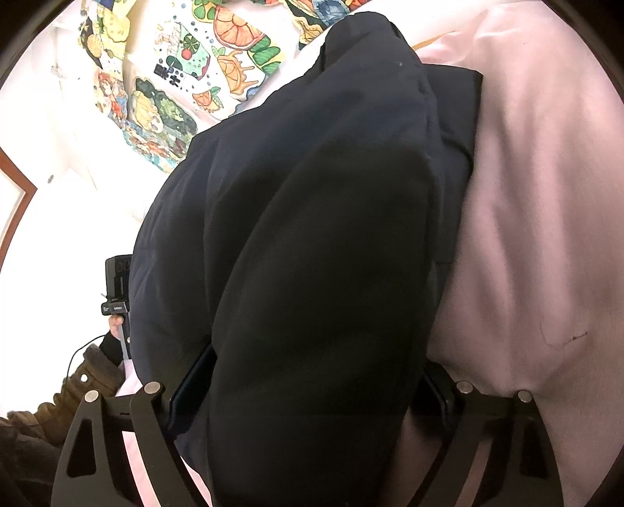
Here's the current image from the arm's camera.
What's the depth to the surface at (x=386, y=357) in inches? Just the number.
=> 2.5
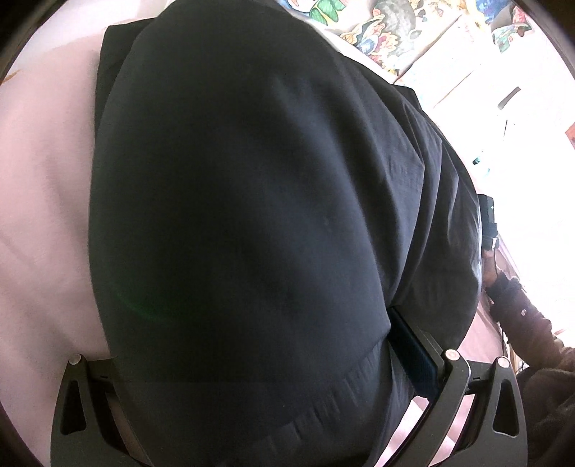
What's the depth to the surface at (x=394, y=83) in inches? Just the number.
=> 18.1
